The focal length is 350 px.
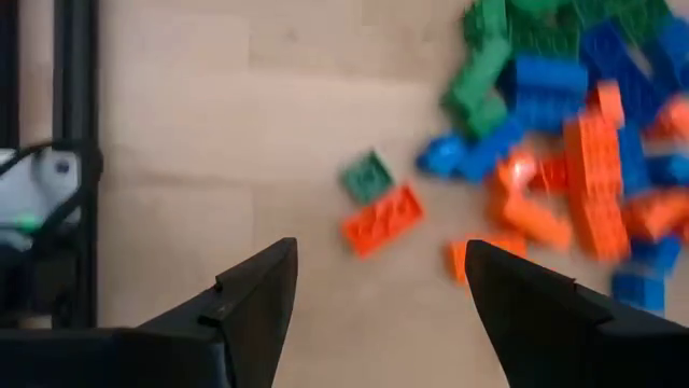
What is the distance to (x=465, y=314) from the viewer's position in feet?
1.015

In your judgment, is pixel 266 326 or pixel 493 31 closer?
pixel 266 326

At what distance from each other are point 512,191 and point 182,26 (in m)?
0.297

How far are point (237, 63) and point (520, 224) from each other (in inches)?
10.48

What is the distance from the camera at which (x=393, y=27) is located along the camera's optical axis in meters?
0.298

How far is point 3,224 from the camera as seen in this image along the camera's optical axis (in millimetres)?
228

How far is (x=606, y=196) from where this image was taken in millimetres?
301

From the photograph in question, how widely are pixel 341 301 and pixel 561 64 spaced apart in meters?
0.268

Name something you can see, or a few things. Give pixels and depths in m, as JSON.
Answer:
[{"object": "loose green block", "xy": [367, 176], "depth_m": 0.281}]

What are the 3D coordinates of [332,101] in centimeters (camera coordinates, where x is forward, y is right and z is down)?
(29.3, -1.3, -8.0)

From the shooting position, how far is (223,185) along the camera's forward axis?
0.928 feet

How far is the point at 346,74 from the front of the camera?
0.965ft

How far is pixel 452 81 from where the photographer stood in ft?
1.002

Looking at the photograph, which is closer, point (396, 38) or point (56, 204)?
point (56, 204)

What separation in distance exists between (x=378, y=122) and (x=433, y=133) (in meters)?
0.050

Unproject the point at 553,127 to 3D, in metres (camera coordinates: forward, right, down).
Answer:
(0.299, 0.178, -0.060)

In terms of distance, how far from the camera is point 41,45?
0.255m

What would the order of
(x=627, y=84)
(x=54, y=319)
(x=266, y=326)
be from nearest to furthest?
(x=266, y=326)
(x=54, y=319)
(x=627, y=84)
